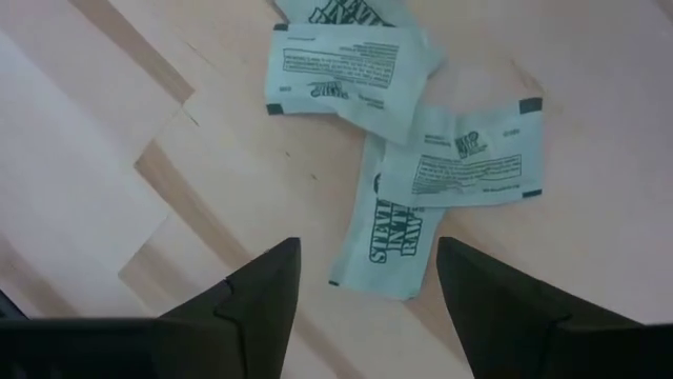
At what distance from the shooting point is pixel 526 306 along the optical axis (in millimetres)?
64

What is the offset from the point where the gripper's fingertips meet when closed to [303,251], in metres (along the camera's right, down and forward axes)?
(-0.025, 0.006, 0.031)

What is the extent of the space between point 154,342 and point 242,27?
0.127 m

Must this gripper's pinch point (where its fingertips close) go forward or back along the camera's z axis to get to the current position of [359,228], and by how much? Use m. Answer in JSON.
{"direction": "forward", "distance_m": 0.024}

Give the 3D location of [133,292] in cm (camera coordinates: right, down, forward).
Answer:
(-9.6, 4.8, 15.8)

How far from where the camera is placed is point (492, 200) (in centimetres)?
12.4

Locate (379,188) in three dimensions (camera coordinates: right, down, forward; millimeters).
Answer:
(15, -1, 123)

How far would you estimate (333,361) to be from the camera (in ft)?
0.474

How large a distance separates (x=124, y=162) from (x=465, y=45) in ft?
0.485

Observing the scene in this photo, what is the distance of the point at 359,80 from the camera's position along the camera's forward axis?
0.373ft

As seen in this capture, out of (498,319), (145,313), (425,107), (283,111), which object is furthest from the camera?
(145,313)

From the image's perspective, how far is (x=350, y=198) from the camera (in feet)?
0.440

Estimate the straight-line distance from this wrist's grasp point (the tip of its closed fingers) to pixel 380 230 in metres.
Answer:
0.019

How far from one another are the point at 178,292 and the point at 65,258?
0.201 feet

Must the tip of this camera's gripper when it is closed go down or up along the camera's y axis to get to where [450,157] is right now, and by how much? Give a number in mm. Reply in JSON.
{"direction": "up", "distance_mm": 30}

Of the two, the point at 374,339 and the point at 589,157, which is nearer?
the point at 589,157

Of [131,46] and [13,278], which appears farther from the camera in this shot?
[13,278]

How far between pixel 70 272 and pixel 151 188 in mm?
64

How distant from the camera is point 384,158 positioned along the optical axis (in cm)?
12.8

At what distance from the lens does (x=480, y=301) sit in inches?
3.17

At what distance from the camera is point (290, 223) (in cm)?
14.0

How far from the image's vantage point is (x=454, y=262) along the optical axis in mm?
93

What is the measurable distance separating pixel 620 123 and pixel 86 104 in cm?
21.1

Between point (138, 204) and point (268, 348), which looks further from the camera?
point (138, 204)

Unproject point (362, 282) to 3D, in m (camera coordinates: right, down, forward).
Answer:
(0.009, 0.036, 0.132)

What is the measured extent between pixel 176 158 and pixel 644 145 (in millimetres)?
176

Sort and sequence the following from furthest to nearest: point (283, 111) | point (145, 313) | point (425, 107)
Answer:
point (145, 313), point (283, 111), point (425, 107)
